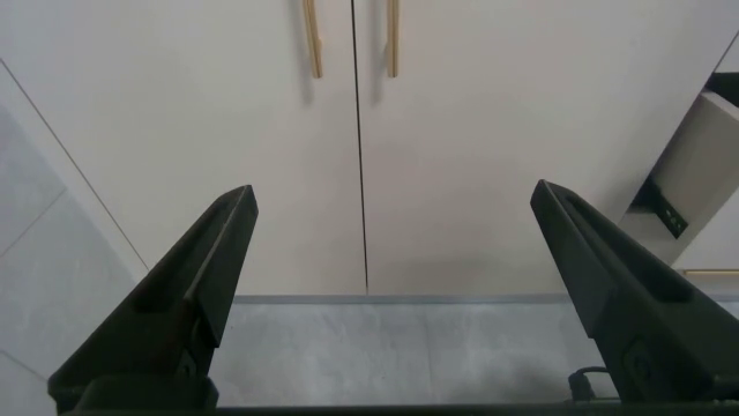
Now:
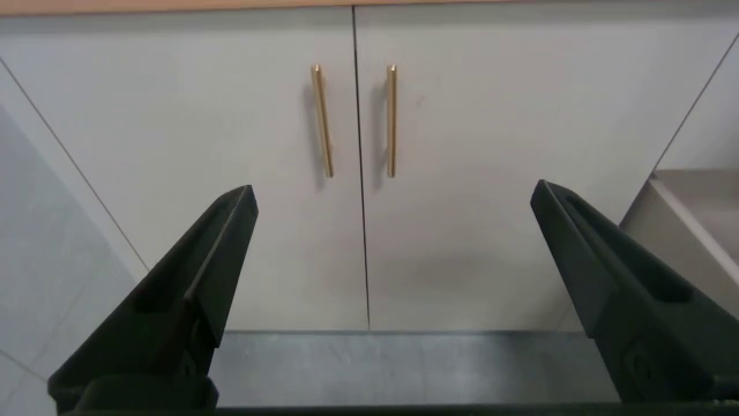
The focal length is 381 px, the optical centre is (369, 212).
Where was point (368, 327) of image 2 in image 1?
[367, 292]
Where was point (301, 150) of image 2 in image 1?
[283, 46]
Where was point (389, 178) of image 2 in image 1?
[390, 81]
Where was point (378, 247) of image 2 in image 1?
[376, 184]
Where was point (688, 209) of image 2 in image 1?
out of view
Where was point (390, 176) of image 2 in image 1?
[392, 77]
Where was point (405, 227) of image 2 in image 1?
[409, 155]
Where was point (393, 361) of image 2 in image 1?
[394, 332]
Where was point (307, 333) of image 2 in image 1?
[299, 303]
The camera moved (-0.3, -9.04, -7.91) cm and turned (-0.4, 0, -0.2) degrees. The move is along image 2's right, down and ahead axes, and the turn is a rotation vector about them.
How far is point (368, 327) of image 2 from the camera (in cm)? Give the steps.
In image 1: (367, 292)
Lens distortion: small
With the camera's turn undone = (367, 292) rotated by (0.4, 0, 0.2) degrees = (367, 289)
Shift in y = 289 - 327 = -38 px
Pixels from centre = 289 - 212 = 77 px
Depth = (focal length × move down - pixels from centre × move ahead) / shift = (381 × (-9.04) - 77 × (-7.91)) / (-38) = (-3444.24 - (-609.07)) / (-38) = -2835.17 / (-38) = 74.6 cm
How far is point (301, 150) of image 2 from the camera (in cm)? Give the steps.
In image 1: (283, 46)
Lens distortion: small
With the camera's turn undone = (283, 46) rotated by (0.4, 0, 0.2) degrees = (283, 43)
Shift in y = 43 - 150 = -107 px
Pixels from centre = 43 - 212 = -169 px
Depth = (focal length × move down - pixels from centre × move ahead) / shift = (381 × (-9.04) - (-169) × (-7.91)) / (-107) = (-3444.24 - 1336.79) / (-107) = -4781.03 / (-107) = 44.7 cm
